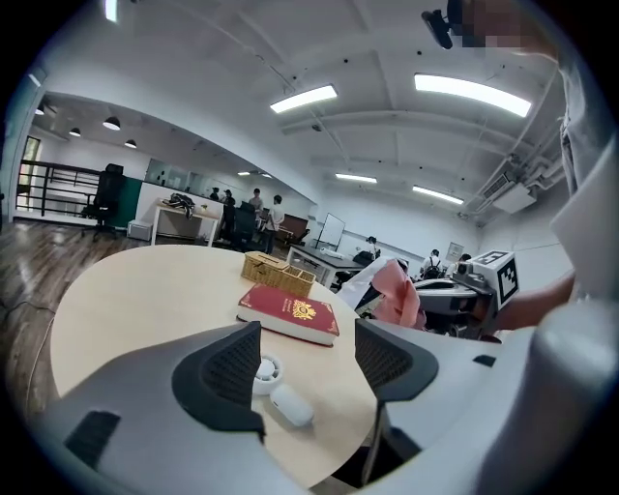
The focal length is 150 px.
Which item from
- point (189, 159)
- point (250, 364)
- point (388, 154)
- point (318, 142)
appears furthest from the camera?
point (189, 159)

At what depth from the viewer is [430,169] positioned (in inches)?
105.79

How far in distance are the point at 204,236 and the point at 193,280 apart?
303.3 cm

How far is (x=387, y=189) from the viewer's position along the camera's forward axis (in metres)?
4.054

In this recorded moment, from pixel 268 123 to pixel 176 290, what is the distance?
4.302 metres

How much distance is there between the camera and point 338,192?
17.070 ft

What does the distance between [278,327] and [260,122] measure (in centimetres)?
429.6

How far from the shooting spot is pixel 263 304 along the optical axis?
1.243 ft

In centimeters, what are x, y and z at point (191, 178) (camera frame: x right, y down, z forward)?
(-488.5, -299.7, 475.4)

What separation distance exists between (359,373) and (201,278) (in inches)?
22.48

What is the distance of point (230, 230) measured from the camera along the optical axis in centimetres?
266.3

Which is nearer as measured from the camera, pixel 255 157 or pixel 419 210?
pixel 255 157

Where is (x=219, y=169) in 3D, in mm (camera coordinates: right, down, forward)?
(-4041, -3648, 5516)

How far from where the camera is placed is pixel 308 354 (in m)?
0.314

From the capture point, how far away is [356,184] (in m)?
4.752

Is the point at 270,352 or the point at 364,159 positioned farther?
the point at 364,159

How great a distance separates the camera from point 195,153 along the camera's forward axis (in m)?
4.433
